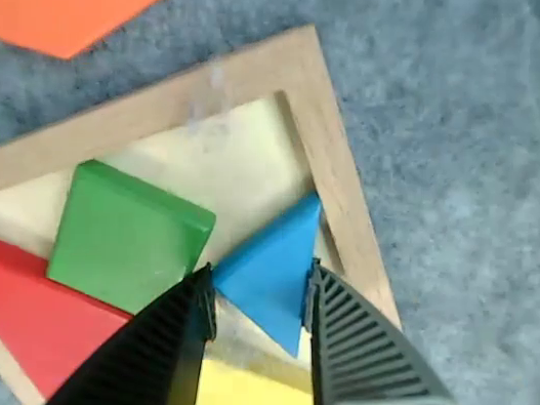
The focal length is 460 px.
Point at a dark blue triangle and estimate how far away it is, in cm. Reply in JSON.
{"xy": [261, 278], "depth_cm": 11.6}
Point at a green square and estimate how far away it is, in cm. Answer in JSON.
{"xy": [131, 238], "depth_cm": 11.8}
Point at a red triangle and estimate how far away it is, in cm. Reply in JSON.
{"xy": [49, 324], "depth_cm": 13.3}
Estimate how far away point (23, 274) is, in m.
0.126
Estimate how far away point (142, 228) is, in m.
0.116
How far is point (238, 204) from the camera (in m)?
0.118
